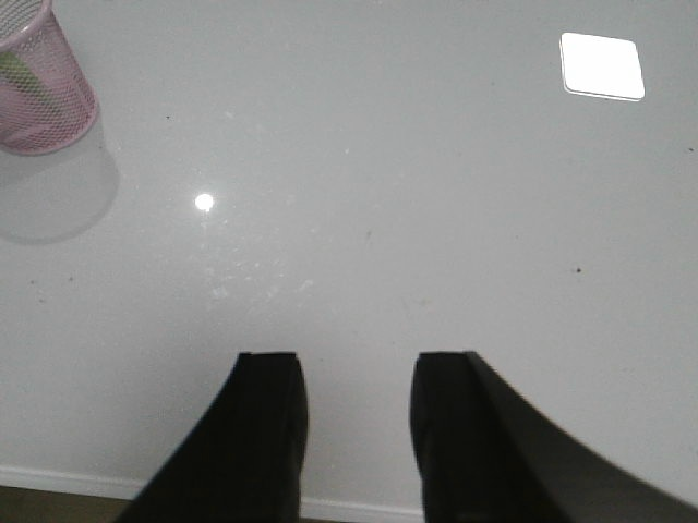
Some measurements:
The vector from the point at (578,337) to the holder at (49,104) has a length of 38.8 cm.
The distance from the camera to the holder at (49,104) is 36.7 cm.
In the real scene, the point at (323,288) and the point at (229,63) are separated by 21.8 cm, point to point.
